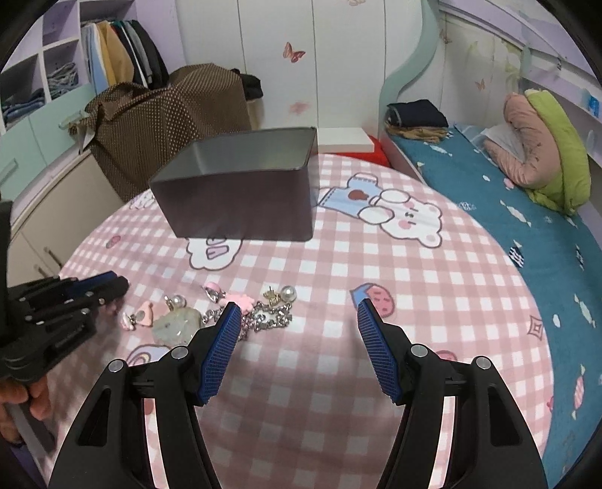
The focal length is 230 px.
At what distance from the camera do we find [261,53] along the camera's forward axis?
0.950 m

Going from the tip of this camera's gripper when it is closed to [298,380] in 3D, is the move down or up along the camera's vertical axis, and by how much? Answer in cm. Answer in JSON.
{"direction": "down", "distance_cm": 4.0}

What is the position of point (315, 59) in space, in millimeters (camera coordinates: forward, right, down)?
(978, 105, -1074)

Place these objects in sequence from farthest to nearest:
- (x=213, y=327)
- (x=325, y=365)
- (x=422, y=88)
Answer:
(x=422, y=88) → (x=325, y=365) → (x=213, y=327)

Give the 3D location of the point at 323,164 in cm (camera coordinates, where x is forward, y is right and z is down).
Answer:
(28.6, 3.5, -11.1)

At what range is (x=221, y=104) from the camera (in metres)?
0.718

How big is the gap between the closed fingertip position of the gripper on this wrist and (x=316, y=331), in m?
0.024

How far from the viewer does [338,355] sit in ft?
0.427

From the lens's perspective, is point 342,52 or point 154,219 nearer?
point 154,219

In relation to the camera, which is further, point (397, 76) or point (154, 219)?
point (397, 76)

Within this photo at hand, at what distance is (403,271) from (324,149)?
3.551 feet

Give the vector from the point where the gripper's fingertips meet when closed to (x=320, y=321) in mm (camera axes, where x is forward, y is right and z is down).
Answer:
(19, 15, 10)

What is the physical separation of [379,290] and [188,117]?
70.2 cm

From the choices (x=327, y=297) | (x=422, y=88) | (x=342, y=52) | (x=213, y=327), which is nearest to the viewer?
(x=213, y=327)

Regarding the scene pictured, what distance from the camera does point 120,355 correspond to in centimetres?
13.3

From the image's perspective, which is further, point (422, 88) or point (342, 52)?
point (422, 88)

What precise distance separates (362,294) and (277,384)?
3.30 inches

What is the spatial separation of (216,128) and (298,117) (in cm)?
72.0

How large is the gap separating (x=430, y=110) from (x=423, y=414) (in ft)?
4.555

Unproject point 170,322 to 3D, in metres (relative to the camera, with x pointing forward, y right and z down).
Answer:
(0.154, -0.097, 0.055)

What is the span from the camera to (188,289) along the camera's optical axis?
175mm

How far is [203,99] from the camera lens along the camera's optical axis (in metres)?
0.619

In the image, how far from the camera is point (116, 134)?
1.872ft

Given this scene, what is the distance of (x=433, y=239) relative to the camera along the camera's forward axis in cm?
18.5

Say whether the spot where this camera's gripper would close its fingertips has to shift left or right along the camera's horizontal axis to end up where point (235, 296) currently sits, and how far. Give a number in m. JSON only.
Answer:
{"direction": "left", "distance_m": 0.046}

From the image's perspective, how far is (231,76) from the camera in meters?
0.775

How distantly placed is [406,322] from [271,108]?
4.673 ft
